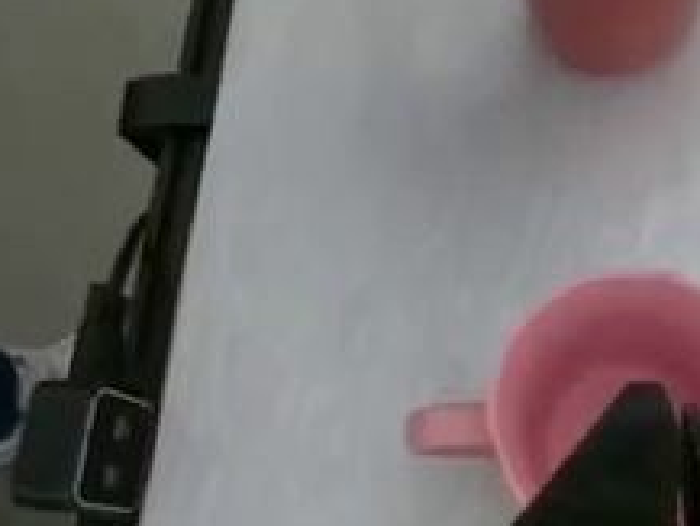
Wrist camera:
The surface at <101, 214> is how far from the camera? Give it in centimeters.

144.3 cm

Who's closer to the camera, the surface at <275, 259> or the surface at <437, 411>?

the surface at <437, 411>

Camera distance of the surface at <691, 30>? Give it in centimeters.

44.1 cm

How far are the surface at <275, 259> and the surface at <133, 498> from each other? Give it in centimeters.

10.9 cm

